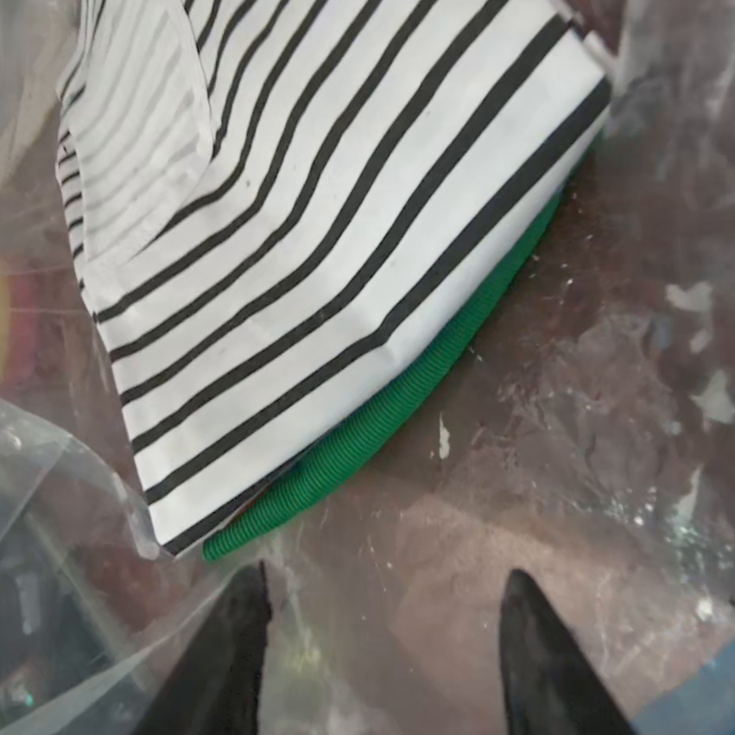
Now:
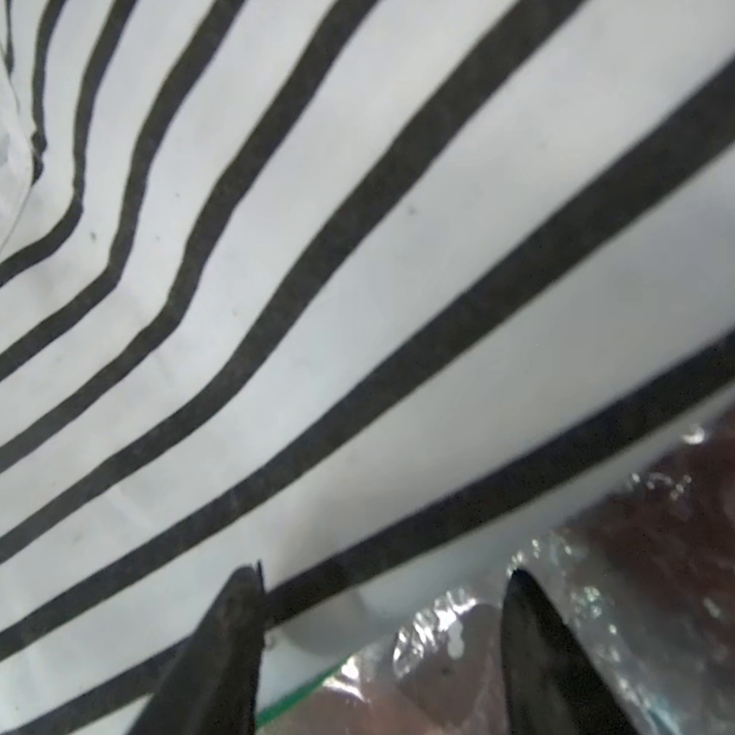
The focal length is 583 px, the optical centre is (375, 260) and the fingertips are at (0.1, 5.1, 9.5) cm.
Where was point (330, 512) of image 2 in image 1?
[373, 303]
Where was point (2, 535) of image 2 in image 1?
[169, 364]
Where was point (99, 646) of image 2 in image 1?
[230, 410]
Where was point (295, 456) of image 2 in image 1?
[359, 278]
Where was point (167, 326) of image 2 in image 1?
[290, 225]
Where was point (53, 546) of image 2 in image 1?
[203, 362]
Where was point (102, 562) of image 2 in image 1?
[235, 364]
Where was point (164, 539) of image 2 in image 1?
[276, 344]
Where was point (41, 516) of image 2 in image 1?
[196, 348]
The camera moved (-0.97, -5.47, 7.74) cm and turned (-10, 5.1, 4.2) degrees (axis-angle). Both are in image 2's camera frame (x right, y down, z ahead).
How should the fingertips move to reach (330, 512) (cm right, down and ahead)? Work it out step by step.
Match in image 1: (373, 303)
Lens distortion: small
Corrected for the turn = (373, 303) rotated by (10, -5.1, -4.2) degrees = (320, 203)
Disparity in y = 203 - 512 = -309 px
Pixels from centre = 203 - 260 = -57 px
Depth = (focal length · move down - pixels from centre · move ahead) / disparity = (583 · (-5.47) - (-57) · 7.74) / (-309) = (-3189.01 - (-441.18)) / (-309) = -2747.83 / (-309) = 8.9 cm
Right of the camera ≈ -0.7 cm
Down from the camera ≈ 3.6 cm
Offset = (right, down, depth) - fingertips = (-0.7, 3.6, 8.9) - (0.1, 5.1, 9.5) = (-0.8, -1.5, -0.6) cm
If I closed now, would that point be between the fingertips? maybe
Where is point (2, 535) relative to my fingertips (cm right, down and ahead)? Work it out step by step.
Match in image 1: (169, 364)
Lens distortion: small
Corrected for the turn = (169, 364) rotated by (10, -5.1, -4.2) degrees = (118, 280)
Disparity in y = 280 - 535 = -255 px
Pixels from centre = 280 - 260 = 20 px
Depth = (focal length · move down - pixels from centre · move ahead) / disparity = (583 · (-5.47) - 20 · 7.74) / (-255) = (-3189.01 - 154.8) / (-255) = -3343.81 / (-255) = 13.1 cm
Right of the camera ≈ -8.4 cm
Down from the camera ≈ 5.8 cm
Offset = (right, down, depth) - fingertips = (-8.4, 5.8, 13.1) - (0.1, 5.1, 9.5) = (-8.5, 0.7, 3.6) cm
If I closed now, would that point be between the fingertips? no
